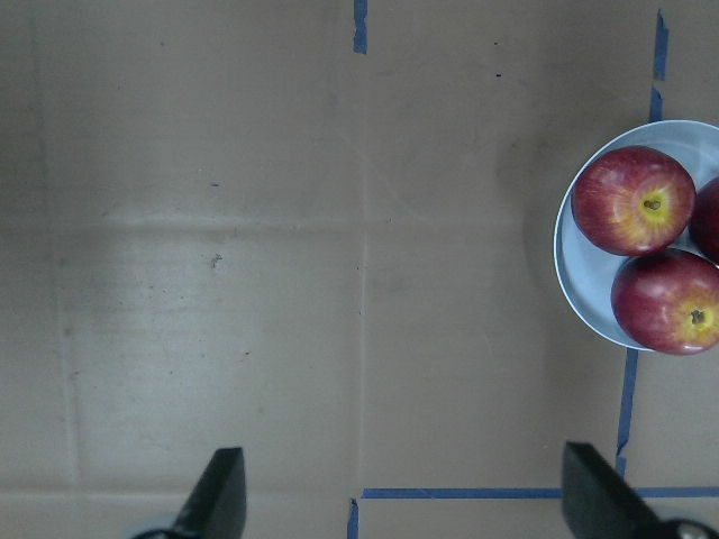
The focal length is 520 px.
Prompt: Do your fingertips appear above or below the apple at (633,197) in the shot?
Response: below

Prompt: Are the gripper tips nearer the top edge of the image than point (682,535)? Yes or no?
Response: yes

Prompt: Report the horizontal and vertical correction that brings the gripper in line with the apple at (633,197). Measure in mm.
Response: 171 right, then 90 up

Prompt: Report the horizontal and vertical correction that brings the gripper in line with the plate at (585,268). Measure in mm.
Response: 168 right, then 34 up

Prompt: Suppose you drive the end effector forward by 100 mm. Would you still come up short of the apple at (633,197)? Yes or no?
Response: yes

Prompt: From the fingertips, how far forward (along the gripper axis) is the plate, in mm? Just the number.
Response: 264

